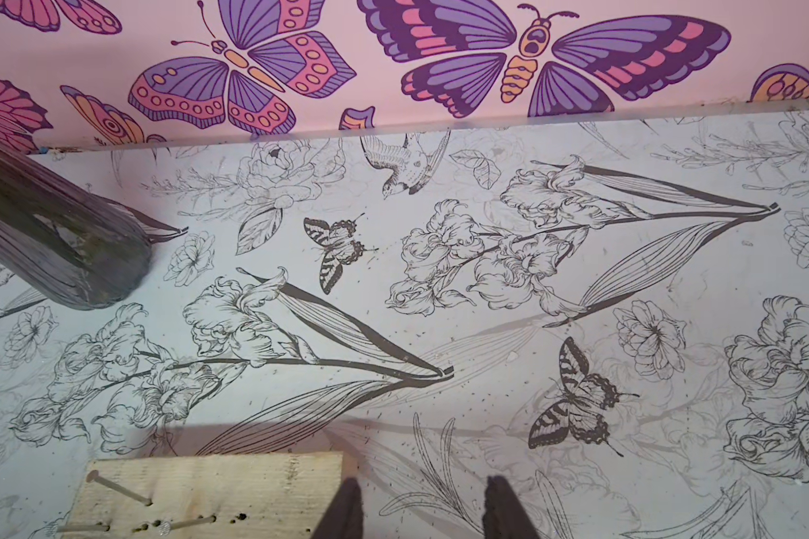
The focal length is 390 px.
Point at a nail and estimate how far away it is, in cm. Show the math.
Pixel: (166, 527)
Edge pixels: (158, 530), (213, 515)
Span in the image = √((213 − 158)² + (530 − 515)²) = 57 px
Real span ≈ 4.0 cm
Distance = focal length × real span ÷ span in the image = 390 × 4.0 ÷ 57 = 27.4 cm
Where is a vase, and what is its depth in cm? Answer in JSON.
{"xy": [70, 242], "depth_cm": 35.6}
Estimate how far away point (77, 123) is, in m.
0.544
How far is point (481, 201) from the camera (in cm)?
41.1
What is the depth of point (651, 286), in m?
0.343
